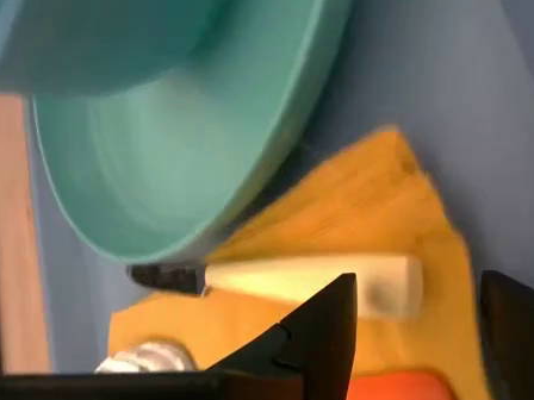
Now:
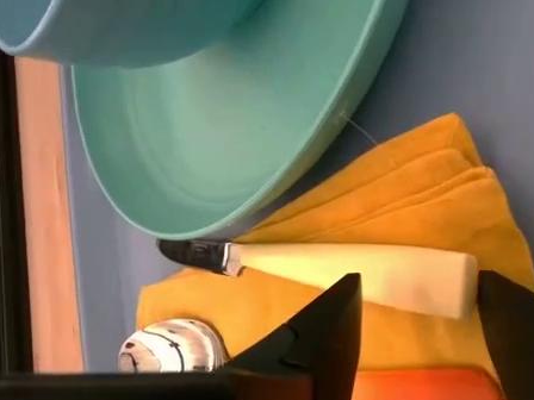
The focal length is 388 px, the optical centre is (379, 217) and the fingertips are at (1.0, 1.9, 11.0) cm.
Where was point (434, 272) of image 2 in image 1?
[385, 278]
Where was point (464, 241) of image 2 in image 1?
[409, 246]
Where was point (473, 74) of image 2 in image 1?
[409, 86]
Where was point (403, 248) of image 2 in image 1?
[357, 256]
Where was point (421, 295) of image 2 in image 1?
[375, 301]
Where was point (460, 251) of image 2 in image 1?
[406, 256]
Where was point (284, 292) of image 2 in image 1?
[251, 308]
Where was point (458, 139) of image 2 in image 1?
[398, 149]
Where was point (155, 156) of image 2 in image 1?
[121, 182]
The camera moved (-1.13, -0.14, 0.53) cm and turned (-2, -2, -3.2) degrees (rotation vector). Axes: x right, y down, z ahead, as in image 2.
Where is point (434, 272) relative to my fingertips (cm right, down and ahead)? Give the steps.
Same point in image 1: (385, 278)
Lens distortion: small
Without the rotation = (385, 278) rotated by (2, 2, 3.2) degrees = (395, 265)
Disparity in x = 395 - 434 = -39 px
Pixels from centre = 395 - 379 = 16 px
Depth = (focal length * move right - pixels from centre * move ahead) / disparity = (388 * (-1.13) - 16 * 0.53) / (-39) = (-438.44 - 8.48) / (-39) = -446.92 / (-39) = 11.5 cm
Right of the camera = (x - centre x) * depth / focal length = (434 - 379) * 11.5 / 388 = 1.6 cm
Down from the camera = (y - centre y) * depth / focal length = (272 - 217) * 11.5 / 388 = 1.6 cm
From the fingertips = (right, down, depth) - fingertips = (1.6, 1.6, 11.5) - (1.0, 1.9, 11.0) = (0.6, -0.3, 0.5) cm
Between the fingers? maybe
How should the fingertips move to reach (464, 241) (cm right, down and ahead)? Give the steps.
Same point in image 1: (409, 246)
Lens distortion: small
Without the rotation = (409, 246) rotated by (2, 2, 3.2) degrees = (421, 234)
Disparity in x = 421 - 464 = -43 px
Pixels from centre = 421 - 379 = 42 px
Depth = (focal length * move right - pixels from centre * move ahead) / disparity = (388 * (-1.13) - 42 * 0.53) / (-43) = (-438.44 - 22.26) / (-43) = -460.7 / (-43) = 10.7 cm
Right of the camera = (x - centre x) * depth / focal length = (464 - 379) * 10.7 / 388 = 2.3 cm
Down from the camera = (y - centre y) * depth / focal length = (241 - 217) * 10.7 / 388 = 0.7 cm
From the fingertips = (right, down, depth) - fingertips = (2.3, 0.7, 10.7) - (1.0, 1.9, 11.0) = (1.3, -1.2, -0.3) cm
Between the fingers? maybe
